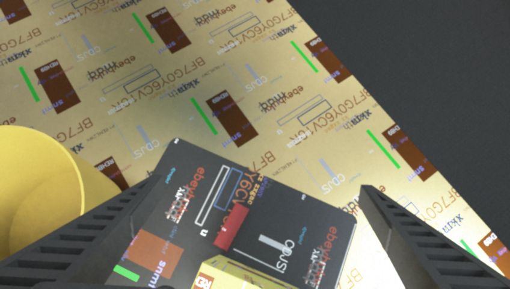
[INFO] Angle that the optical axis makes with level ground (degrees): 71 deg
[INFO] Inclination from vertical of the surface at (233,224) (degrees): 90 deg
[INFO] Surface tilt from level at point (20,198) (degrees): 83 deg
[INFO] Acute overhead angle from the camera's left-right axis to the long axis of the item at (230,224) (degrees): 61 deg
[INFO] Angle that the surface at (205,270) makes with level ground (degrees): 0 deg
